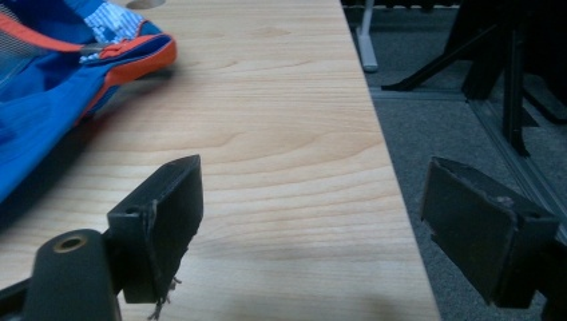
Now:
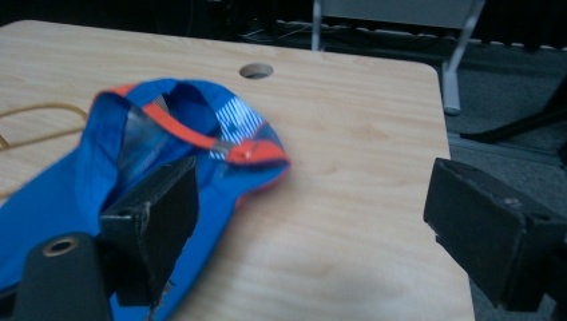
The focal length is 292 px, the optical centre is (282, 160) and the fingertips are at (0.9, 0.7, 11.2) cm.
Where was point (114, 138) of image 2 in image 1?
out of view
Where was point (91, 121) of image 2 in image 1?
out of view
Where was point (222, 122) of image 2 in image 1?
[94, 27]
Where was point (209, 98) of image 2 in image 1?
[74, 5]
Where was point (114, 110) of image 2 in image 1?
out of view
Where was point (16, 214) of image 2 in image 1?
out of view
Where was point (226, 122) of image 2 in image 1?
[99, 26]
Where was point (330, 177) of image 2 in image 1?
[231, 68]
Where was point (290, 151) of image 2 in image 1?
[185, 56]
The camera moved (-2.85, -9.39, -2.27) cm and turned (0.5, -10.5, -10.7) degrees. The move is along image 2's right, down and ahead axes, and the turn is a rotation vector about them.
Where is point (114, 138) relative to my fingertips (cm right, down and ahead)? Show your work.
In image 1: out of view, so can't triangulate
Depth by eye ≈ 27.1 cm
Right of the camera ≈ -15.8 cm
Down from the camera ≈ -2.0 cm
Offset = (right, down, depth) - fingertips = (-15.8, -2.0, 27.1) - (0.9, 0.7, 11.2) = (-16.7, -2.7, 15.9) cm
Between the fingers? no
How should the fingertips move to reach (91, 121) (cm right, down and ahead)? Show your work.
In image 1: out of view, so can't triangulate
Depth by eye ≈ 26.7 cm
Right of the camera ≈ -17.7 cm
Down from the camera ≈ -3.6 cm
Offset = (right, down, depth) - fingertips = (-17.7, -3.6, 26.7) - (0.9, 0.7, 11.2) = (-18.6, -4.3, 15.5) cm
Between the fingers? no
